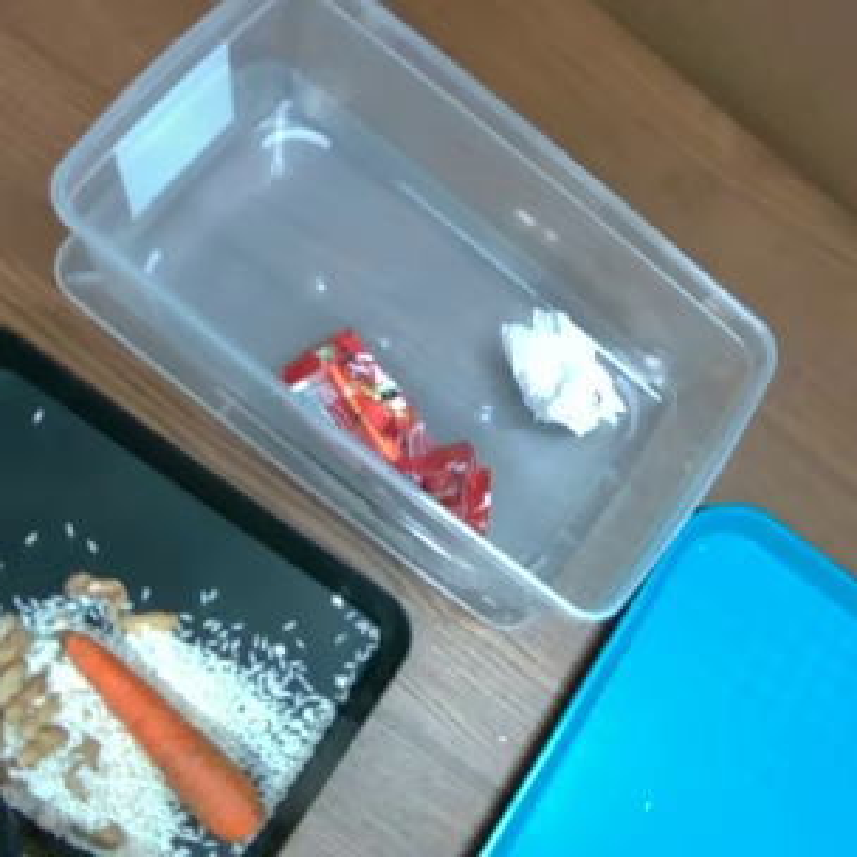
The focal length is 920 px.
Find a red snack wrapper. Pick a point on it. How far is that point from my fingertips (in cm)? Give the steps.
Where the fingertips would meet: at (446, 834), depth ≈ 9.5 cm
Red snack wrapper: at (334, 376), depth ≈ 47.5 cm
Forward = object depth - fingertip depth = 47.5 - 9.5 = 38.0 cm
Right of the fingertips ≈ -6.2 cm
Down from the fingertips ≈ -10.3 cm
Total distance = √(forward² + right² + down²) = √(38.0² + (-6.2)² + (-10.3)²) = 39.9 cm
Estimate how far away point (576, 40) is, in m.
0.595
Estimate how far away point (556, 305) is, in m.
0.542
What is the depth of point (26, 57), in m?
0.500
